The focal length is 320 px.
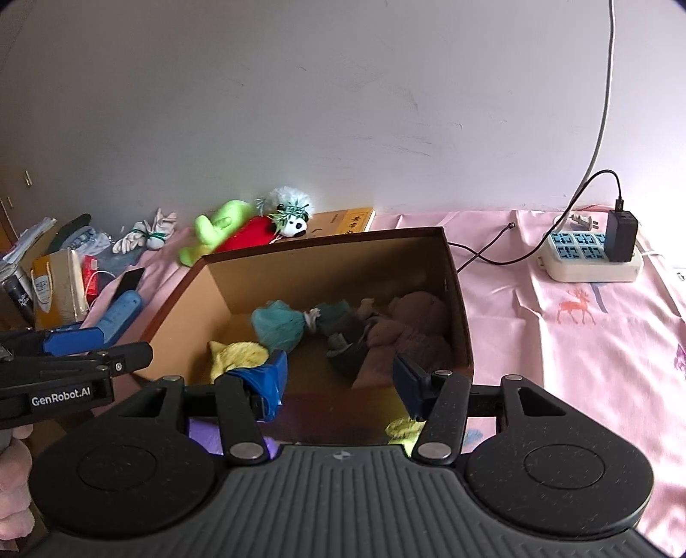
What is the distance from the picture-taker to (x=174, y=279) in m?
0.625

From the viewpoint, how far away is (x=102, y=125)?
0.682 meters

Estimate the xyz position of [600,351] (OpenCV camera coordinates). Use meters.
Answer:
(0.298, 0.083, 0.274)

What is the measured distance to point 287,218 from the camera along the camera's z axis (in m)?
0.622

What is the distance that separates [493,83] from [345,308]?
0.464m

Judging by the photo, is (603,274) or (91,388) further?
(603,274)

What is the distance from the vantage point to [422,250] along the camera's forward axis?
1.225 feet

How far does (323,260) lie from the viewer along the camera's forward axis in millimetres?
401

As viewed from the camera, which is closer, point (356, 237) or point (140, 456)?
point (140, 456)

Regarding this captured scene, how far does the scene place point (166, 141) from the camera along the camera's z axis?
675 millimetres

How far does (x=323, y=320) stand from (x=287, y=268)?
0.084 metres

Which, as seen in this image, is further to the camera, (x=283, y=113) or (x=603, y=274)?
(x=283, y=113)

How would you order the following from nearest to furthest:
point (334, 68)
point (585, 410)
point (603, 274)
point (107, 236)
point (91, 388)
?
1. point (91, 388)
2. point (585, 410)
3. point (603, 274)
4. point (334, 68)
5. point (107, 236)

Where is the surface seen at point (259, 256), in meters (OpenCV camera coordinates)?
(-0.109, -0.031, 0.408)

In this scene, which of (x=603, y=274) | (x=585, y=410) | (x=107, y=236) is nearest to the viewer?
(x=585, y=410)

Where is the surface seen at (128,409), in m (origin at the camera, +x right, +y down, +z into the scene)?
(-0.056, 0.034, 0.064)

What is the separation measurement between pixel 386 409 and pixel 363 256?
214 mm

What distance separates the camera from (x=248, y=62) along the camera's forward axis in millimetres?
520

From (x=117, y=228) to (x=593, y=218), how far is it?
1366 millimetres

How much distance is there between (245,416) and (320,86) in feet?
1.997

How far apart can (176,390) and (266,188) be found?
67.5cm

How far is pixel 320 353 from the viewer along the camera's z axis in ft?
1.227

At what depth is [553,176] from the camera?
50.3cm
